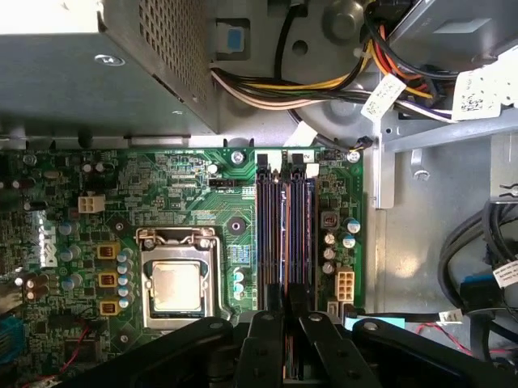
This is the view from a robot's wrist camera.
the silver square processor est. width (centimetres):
3.0
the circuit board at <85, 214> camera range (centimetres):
20.4
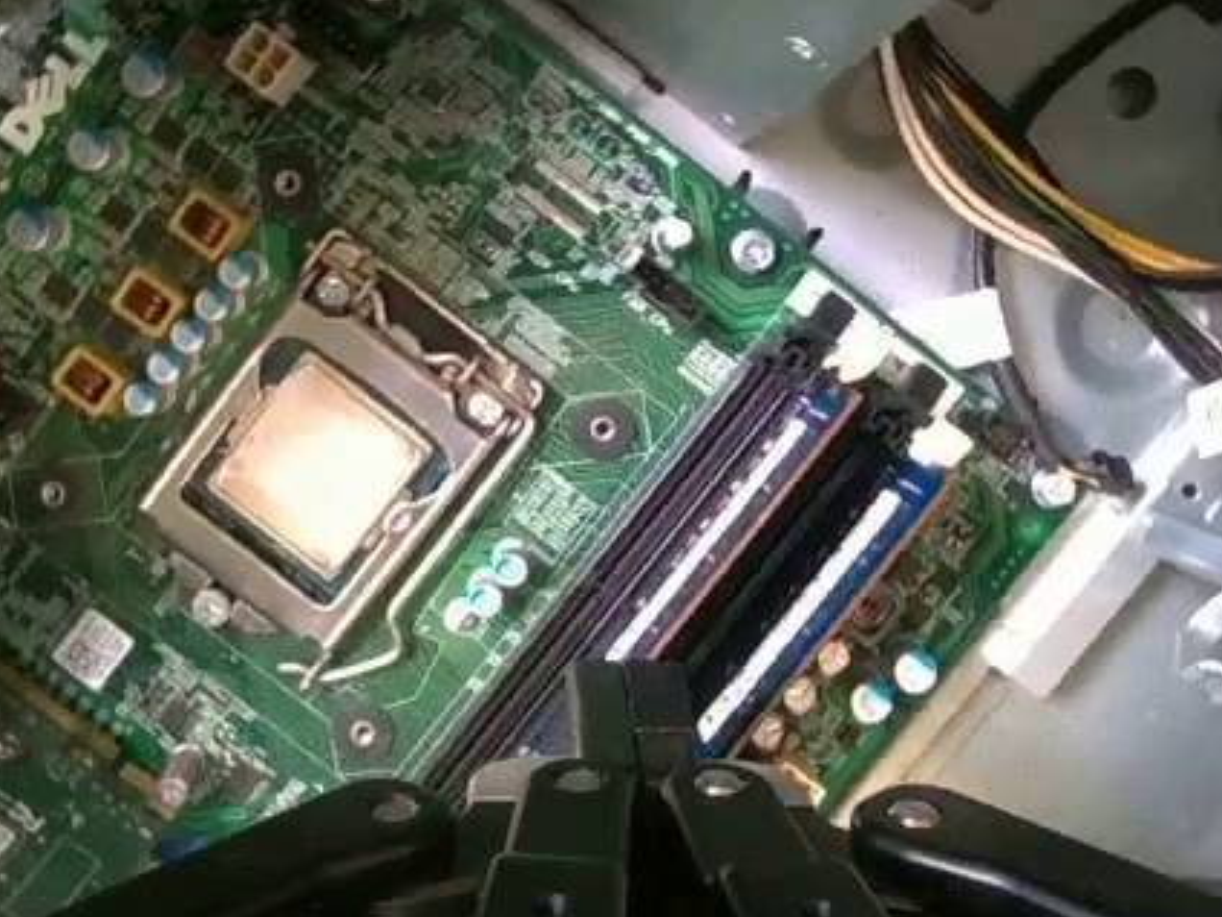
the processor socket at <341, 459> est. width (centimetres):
5.1
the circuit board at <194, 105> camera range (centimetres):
21.4
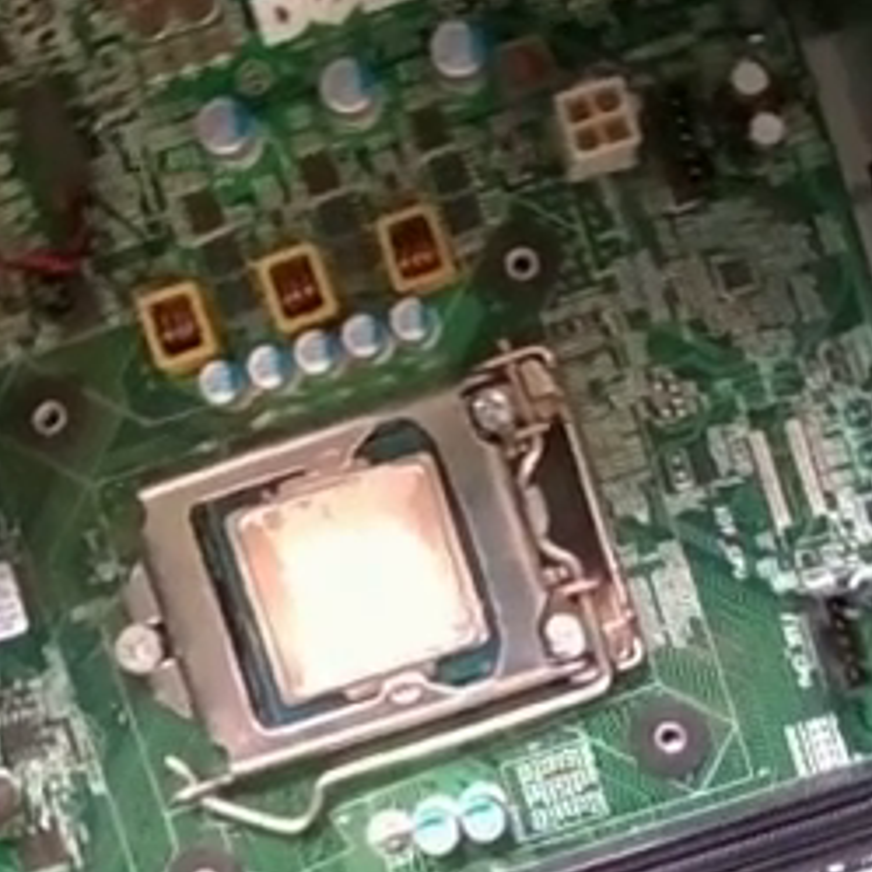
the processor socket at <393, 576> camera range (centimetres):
20.6
